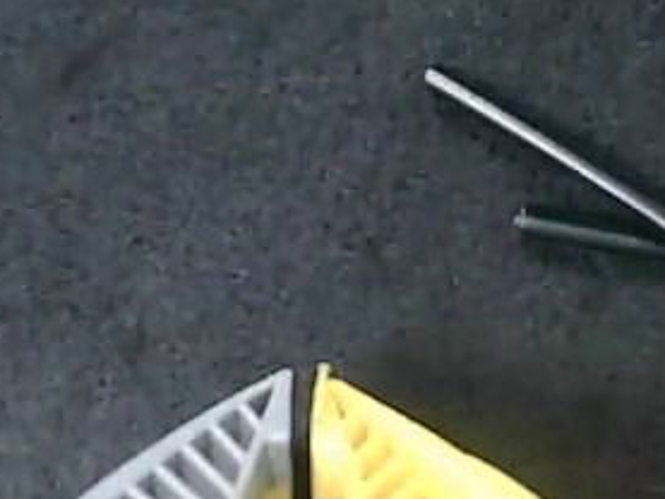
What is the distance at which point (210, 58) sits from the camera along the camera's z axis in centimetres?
13.9

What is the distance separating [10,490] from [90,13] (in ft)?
0.204

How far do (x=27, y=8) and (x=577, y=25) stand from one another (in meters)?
0.071

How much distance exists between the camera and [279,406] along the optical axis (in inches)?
4.73

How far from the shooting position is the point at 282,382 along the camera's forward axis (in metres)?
0.125

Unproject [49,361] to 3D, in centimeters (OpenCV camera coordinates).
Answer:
(-3.6, 1.4, 14.1)

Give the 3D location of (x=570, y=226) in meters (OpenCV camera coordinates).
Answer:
(0.029, -0.003, 0.131)

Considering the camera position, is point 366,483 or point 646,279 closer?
point 366,483

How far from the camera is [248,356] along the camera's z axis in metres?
0.137

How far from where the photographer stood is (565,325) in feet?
0.429

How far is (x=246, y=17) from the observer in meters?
0.139

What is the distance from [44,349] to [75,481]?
17mm

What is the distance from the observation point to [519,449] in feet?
0.430

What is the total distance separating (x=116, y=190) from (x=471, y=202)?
1.79 inches

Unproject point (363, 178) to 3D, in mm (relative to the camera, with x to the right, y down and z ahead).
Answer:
(4, -9, 136)

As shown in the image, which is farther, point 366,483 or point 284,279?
point 284,279

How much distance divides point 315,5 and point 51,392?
0.060 meters

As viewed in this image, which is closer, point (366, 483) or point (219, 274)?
point (366, 483)

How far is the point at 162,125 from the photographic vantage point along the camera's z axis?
140 mm

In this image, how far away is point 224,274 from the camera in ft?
0.452

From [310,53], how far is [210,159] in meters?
0.019
